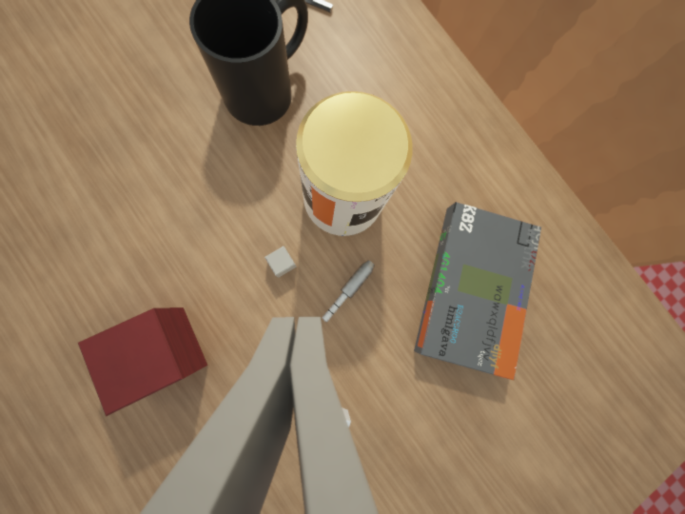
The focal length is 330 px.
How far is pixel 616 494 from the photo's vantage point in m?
0.289

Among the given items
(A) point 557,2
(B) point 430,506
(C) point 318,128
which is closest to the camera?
(C) point 318,128

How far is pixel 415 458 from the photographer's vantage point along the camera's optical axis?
0.922 feet

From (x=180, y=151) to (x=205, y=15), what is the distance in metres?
0.113

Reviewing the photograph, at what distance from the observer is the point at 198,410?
0.274 m

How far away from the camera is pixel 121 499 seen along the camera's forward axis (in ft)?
0.855

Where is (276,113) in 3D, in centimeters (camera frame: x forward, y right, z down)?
(30.6, -6.2, -13.5)

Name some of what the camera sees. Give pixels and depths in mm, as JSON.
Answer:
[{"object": "box", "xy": [479, 290], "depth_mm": 283}, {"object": "mug", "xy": [244, 35], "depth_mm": 286}, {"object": "cube", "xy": [141, 356], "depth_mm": 226}, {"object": "plug", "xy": [351, 287], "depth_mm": 286}, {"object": "can", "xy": [351, 160], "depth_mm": 199}, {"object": "block", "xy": [280, 262], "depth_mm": 278}]

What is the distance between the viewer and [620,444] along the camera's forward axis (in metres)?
0.295

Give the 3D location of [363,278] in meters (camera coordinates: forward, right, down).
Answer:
(0.289, 0.019, 0.019)

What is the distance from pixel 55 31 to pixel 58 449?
37.9cm

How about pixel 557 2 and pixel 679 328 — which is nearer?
pixel 679 328

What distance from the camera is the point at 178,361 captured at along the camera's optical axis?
0.233 metres

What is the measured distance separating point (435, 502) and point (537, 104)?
71.3 centimetres

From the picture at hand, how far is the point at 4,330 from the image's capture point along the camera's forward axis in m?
0.272

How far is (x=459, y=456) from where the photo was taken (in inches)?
11.17

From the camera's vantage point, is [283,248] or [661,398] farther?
[661,398]

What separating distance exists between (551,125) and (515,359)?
58.6 centimetres
